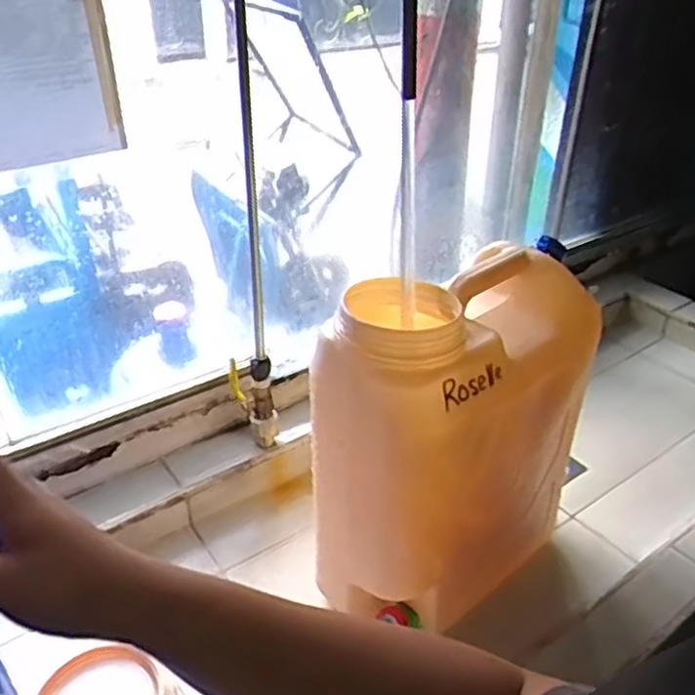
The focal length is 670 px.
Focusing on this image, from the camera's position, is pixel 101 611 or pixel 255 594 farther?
pixel 255 594

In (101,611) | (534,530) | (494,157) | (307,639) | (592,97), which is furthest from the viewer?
(494,157)

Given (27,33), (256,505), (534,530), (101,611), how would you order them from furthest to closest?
1. (256,505)
2. (534,530)
3. (27,33)
4. (101,611)

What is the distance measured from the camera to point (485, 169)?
8.083 feet

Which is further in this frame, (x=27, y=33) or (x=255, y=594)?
(x=27, y=33)

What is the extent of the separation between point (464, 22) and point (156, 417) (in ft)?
5.681

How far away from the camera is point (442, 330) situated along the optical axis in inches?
22.72

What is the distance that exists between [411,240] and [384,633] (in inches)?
35.30

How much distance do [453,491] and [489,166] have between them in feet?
6.820

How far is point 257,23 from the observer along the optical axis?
8.479ft

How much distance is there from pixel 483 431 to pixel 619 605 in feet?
1.003

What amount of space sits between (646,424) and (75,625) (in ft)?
3.958

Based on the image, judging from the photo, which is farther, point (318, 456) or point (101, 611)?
point (318, 456)

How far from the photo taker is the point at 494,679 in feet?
1.195

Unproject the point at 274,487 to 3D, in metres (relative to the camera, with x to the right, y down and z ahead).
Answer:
(-0.107, 0.207, 0.993)

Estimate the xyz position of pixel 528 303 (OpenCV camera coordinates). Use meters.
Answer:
(0.197, -0.048, 0.733)

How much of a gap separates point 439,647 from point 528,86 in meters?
2.315

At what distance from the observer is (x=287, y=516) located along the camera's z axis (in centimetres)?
101.0

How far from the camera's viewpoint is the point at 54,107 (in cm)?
71.3

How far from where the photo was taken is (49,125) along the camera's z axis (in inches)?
28.24

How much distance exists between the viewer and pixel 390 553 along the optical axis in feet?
2.219

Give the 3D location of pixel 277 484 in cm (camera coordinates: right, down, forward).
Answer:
(-10.3, 20.2, 99.4)

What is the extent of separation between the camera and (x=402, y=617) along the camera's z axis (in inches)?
29.51
